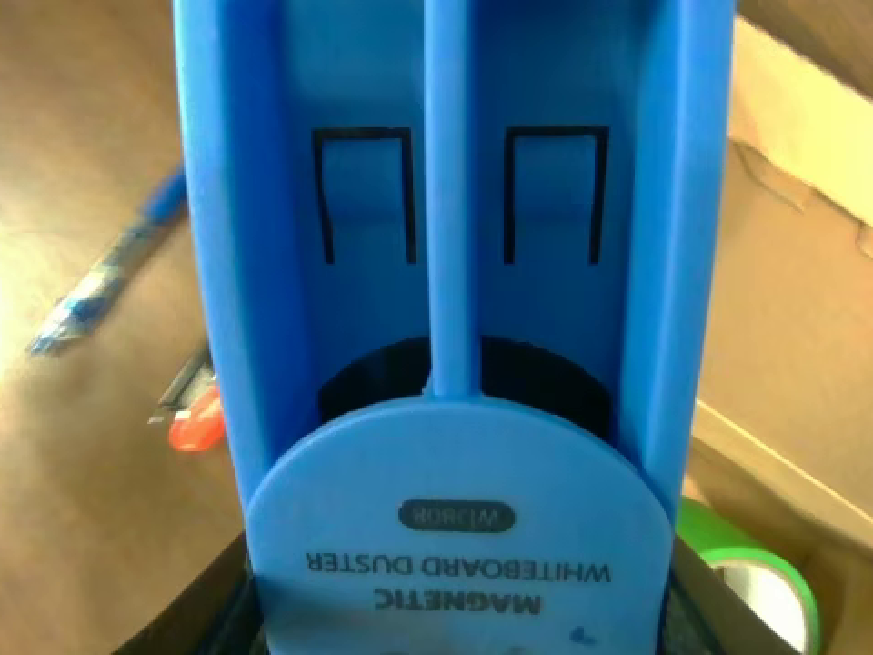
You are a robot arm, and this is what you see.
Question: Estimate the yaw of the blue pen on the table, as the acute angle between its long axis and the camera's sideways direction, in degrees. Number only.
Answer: 49

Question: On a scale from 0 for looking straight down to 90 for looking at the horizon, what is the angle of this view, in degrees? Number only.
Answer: 6

